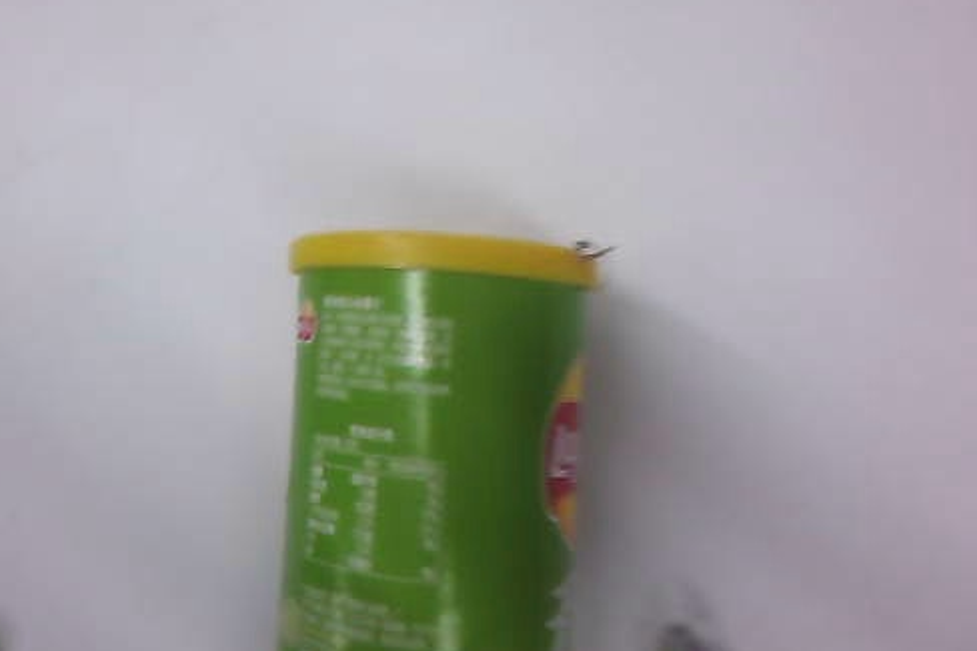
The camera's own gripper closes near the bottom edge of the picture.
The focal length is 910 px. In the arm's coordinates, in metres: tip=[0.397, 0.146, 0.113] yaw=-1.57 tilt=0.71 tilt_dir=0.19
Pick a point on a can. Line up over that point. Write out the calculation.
Can: at (439, 343)
Where the gripper would land: (423, 544)
Error right in the image ≈ 0.002 m
Error up in the image ≈ 0.039 m
Image right, in the arm's axes = (cos(yaw), sin(yaw)) = (cos(-1.57), sin(-1.57)) = (0.001, -1.000)
Image up, in the arm's axes = (-sin(yaw), cos(yaw)) = (1.000, 0.001)
Move = error right · image right + error up · image up = 0.002 · (0.001, -1.000) + 0.039 · (1.000, 0.001) = (0.039, -0.002) m
New position = tip + move = (0.397, 0.146) + (0.039, -0.002) = (0.436, 0.144) m
Length of the move = √(0.039² + (-0.002)²) = 0.039 m
Lined up before moving (within 0.02 m)? 0.039 ≥ 0.02, so no
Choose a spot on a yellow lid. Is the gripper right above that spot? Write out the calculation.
Yellow lid: at (347, 249)
Where the gripper would land: (423, 544)
Error right in the image ≈ -0.018 m
Error up in the image ≈ 0.060 m
Image right, in the arm's axes = (cos(yaw), sin(yaw)) = (cos(-1.57), sin(-1.57)) = (0.001, -1.000)
Image up, in the arm's axes = (-sin(yaw), cos(yaw)) = (1.000, 0.001)
Move = error right · image right + error up · image up = -0.018 · (0.001, -1.000) + 0.060 · (1.000, 0.001) = (0.060, 0.018) m
New position = tip + move = (0.397, 0.146) + (0.060, 0.018) = (0.457, 0.164) m
Length of the move = √(0.060² + 0.018²) = 0.063 m
Lined up (within 0.02 m)? 0.063 ≥ 0.02, so no
